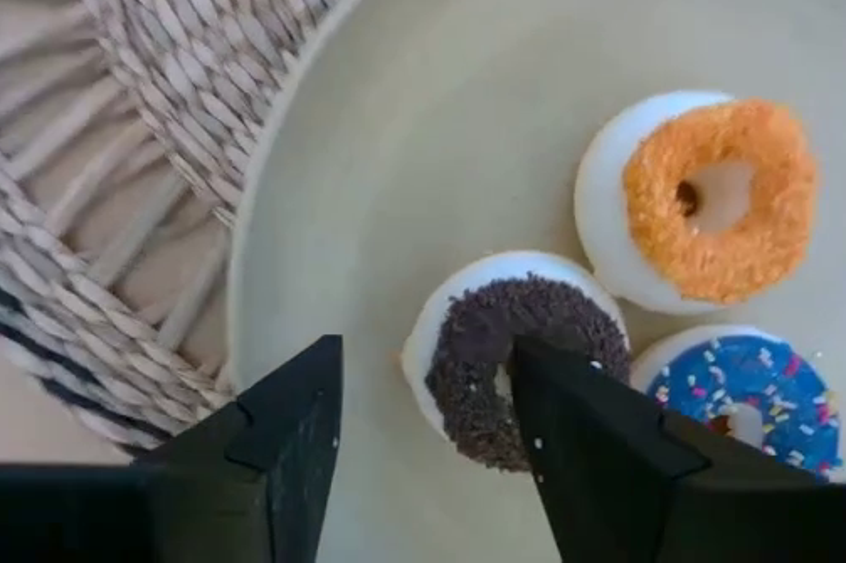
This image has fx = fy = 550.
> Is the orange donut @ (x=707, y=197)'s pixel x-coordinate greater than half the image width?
yes
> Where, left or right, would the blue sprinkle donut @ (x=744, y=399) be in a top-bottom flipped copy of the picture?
right
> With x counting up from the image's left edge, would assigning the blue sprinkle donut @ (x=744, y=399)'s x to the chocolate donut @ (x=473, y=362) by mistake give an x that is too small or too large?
too large
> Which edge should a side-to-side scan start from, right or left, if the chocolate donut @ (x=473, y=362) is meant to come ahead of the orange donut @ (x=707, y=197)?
left
